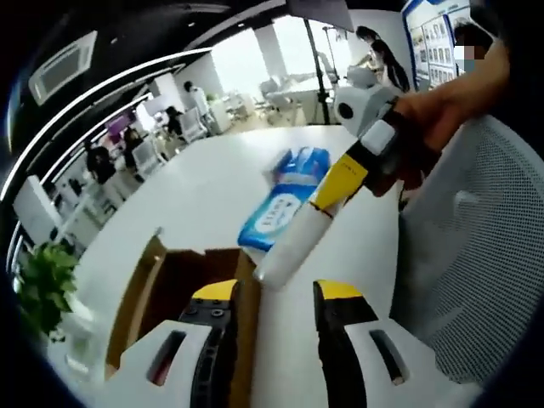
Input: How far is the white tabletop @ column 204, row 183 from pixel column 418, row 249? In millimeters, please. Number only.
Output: 638
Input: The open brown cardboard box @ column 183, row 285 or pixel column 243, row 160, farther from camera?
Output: pixel column 243, row 160
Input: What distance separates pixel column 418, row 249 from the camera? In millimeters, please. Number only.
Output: 224
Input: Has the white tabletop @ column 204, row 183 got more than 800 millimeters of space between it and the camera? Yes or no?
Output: no
